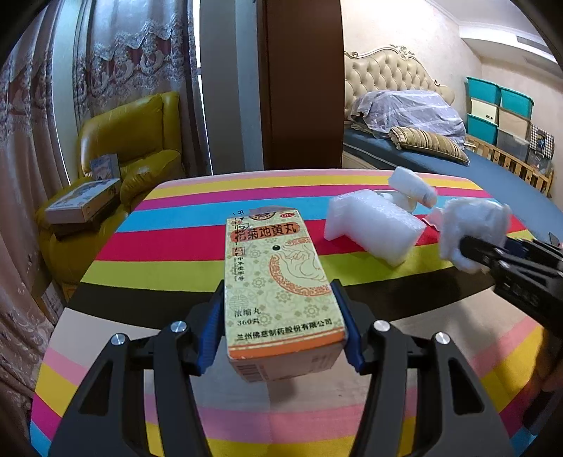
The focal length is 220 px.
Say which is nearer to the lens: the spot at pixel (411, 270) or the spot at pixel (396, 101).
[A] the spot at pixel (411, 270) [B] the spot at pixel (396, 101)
A
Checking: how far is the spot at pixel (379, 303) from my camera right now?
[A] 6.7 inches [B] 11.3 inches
A
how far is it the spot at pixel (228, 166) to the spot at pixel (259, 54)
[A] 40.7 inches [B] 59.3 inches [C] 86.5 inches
A
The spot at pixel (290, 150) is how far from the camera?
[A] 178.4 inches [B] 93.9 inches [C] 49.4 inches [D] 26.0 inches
D
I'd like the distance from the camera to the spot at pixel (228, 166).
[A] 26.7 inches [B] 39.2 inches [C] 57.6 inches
C
